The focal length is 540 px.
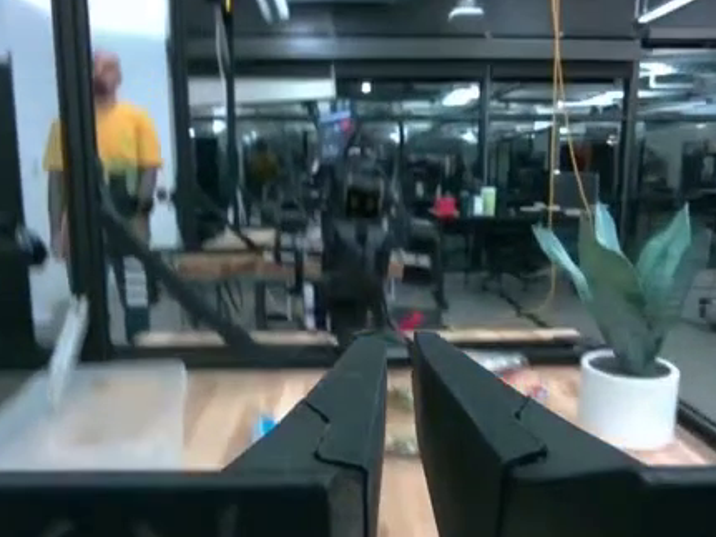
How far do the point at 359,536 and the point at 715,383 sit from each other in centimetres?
360.1

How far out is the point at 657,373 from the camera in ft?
1.819

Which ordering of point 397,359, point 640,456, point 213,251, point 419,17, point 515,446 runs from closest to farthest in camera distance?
1. point 515,446
2. point 640,456
3. point 397,359
4. point 213,251
5. point 419,17

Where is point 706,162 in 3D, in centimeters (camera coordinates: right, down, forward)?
(300.5, -91.6, 463.8)

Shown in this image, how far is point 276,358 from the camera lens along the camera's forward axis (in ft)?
2.544

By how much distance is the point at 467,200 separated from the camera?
15.438ft

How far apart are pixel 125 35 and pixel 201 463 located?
299.2 cm

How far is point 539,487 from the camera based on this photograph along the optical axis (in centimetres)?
5.3

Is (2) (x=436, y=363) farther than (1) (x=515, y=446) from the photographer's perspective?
Yes

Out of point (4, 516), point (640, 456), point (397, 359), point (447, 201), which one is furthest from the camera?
point (447, 201)

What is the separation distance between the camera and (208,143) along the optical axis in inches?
129.32

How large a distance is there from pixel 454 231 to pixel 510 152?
85.8 centimetres

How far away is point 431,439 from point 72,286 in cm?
76.5

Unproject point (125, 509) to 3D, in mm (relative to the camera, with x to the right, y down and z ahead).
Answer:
(-15, 16, 35)

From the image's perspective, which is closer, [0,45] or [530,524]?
[530,524]

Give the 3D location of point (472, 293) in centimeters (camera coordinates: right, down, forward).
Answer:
(112.8, 24.4, 534.7)

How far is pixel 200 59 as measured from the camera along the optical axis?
11.757 ft

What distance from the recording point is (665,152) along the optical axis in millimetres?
4666

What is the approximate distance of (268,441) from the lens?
2.53 inches

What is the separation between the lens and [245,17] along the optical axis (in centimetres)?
427.3

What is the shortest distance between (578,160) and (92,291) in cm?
467.1

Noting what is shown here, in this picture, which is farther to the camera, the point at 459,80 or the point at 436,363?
the point at 459,80

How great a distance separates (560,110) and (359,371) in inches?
197.15
